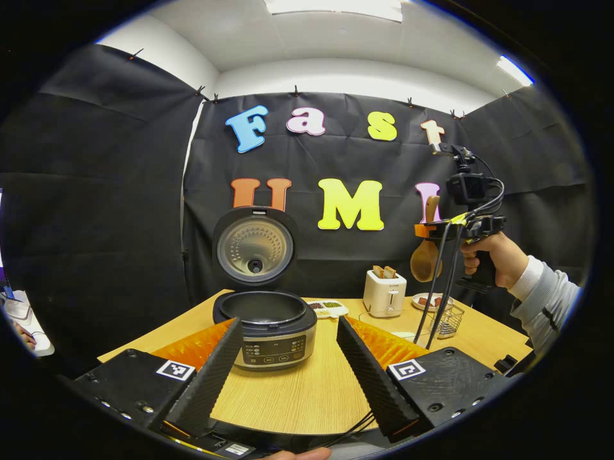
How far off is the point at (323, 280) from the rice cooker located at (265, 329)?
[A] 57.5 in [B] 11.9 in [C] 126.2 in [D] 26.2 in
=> D
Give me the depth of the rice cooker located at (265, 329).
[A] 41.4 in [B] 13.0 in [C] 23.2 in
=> B
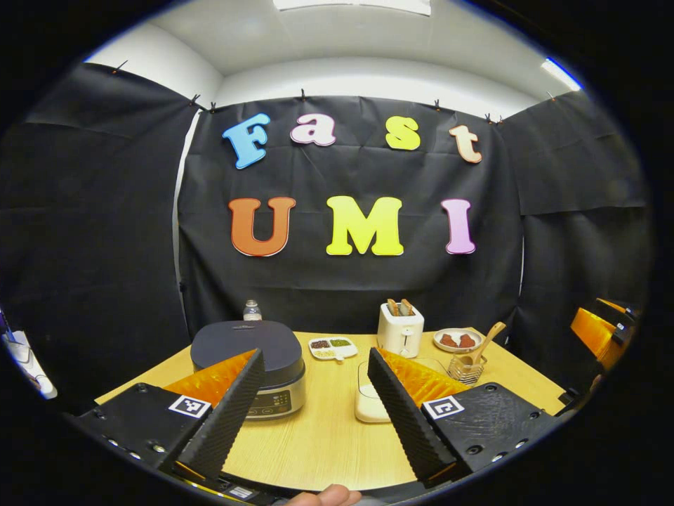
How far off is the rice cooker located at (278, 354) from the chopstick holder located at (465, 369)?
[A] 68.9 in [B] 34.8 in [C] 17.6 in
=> C
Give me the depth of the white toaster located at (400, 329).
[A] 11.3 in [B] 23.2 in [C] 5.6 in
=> B
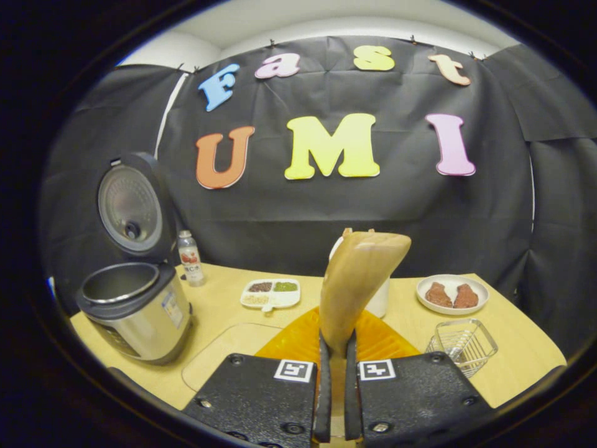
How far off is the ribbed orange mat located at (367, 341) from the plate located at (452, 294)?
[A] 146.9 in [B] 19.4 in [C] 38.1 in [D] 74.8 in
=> B
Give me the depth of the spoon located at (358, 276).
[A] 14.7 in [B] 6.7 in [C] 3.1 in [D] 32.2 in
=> C
